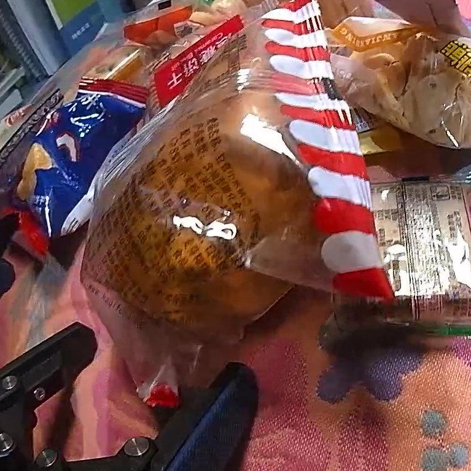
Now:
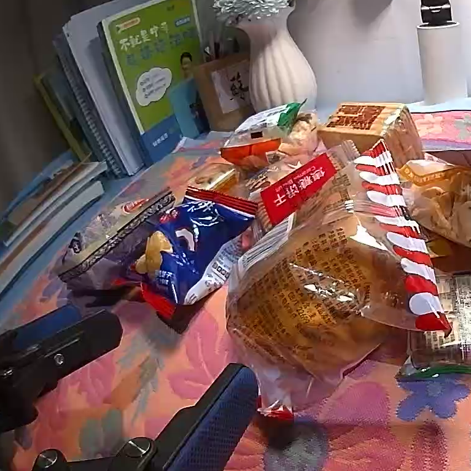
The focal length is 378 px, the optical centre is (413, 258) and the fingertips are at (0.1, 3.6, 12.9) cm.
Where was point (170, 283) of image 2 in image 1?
[44, 211]
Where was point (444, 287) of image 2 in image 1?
[388, 201]
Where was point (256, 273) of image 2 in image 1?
[108, 197]
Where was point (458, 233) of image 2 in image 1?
[412, 121]
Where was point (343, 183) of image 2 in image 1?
[237, 47]
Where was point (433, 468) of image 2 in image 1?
out of view
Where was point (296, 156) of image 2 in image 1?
[213, 26]
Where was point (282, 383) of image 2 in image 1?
[164, 348]
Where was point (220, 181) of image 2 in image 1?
[122, 66]
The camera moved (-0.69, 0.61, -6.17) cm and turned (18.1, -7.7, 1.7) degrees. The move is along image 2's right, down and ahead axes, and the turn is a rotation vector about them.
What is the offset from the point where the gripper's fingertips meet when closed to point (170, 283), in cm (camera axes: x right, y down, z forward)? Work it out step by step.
In image 1: (44, 211)
Lens distortion: too large to triangulate
Estimated depth ~ 19.0 cm
Right of the camera ~ -14.4 cm
Down from the camera ~ 1.5 cm
From the fingertips = (right, down, depth) - fingertips = (-14.4, 1.5, 19.0) - (0.1, 3.6, 12.9) = (-14.5, -2.1, 6.1) cm
Would closing now pinch that exact spot? no
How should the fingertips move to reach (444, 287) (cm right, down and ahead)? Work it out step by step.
In image 1: (388, 201)
Lens distortion: small
With the camera's turn undone = (388, 201) rotated by (-18.1, 7.7, -1.7) degrees = (439, 322)
Disparity in y = 322 - 287 = 35 px
Pixels from centre = 322 - 258 = 64 px
Depth = (focal length * move down - pixels from centre * move ahead) / disparity = (378 * 0.61 - 64 * (-6.17)) / 35 = (230.58 - (-394.88)) / 35 = 625.46 / 35 = 17.9 cm
Right of the camera = (x - centre x) * depth / focal length = (444 - 413) * 17.9 / 378 = 1.5 cm
Down from the camera = (y - centre y) * depth / focal length = (287 - 258) * 17.9 / 378 = 1.4 cm
From the fingertips = (right, down, depth) - fingertips = (1.5, 1.4, 17.9) - (0.1, 3.6, 12.9) = (1.4, -2.2, 5.0) cm
Would closing now pinch that exact spot? no
